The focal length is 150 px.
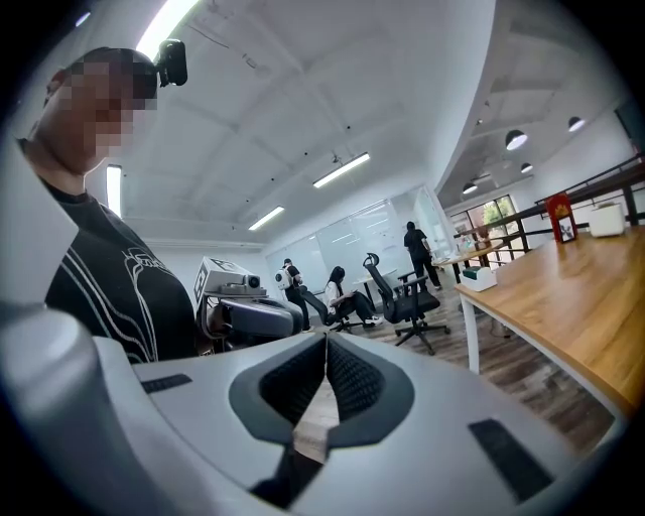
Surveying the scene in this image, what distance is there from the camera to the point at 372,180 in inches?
142.54

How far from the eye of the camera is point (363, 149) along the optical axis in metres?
3.062

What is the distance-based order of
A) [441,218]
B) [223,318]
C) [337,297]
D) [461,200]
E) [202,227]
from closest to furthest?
[223,318]
[337,297]
[441,218]
[202,227]
[461,200]

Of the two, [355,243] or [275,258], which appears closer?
[355,243]

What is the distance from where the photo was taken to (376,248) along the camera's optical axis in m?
3.672

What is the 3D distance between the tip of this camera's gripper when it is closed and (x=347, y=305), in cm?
240.9

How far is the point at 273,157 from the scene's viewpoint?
2855 mm

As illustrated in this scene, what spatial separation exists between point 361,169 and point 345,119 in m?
1.488

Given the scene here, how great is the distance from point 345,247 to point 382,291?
2592mm

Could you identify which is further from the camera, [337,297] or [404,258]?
[404,258]

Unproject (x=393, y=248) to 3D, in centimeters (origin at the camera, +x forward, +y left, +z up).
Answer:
(350.2, -166.2, 24.8)

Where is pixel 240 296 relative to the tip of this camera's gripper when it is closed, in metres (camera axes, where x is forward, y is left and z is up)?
(0.096, 0.116, -0.003)

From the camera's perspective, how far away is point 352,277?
12.838ft

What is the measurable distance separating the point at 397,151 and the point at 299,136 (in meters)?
2.471

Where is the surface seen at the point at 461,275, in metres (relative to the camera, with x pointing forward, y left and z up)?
(0.706, -0.787, -0.098)

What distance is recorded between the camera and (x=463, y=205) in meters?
4.591

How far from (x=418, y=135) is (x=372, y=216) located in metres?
2.156

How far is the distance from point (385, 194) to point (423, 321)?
9.974 feet

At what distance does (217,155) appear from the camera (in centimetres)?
226.1

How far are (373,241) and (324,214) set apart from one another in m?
1.595

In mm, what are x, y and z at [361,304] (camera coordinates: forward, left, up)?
(2374, -589, -749)

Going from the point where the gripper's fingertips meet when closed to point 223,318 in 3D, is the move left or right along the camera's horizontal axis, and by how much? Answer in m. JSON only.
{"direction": "left", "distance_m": 0.127}

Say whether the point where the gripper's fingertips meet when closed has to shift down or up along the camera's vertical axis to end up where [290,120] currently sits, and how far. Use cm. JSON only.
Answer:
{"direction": "up", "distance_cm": 253.9}

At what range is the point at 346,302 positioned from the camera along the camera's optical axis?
2398mm

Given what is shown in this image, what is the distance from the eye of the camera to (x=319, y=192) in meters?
4.220

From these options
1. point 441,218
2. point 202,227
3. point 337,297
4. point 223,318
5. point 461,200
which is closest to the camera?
point 223,318

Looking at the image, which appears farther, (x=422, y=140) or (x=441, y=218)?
(x=441, y=218)
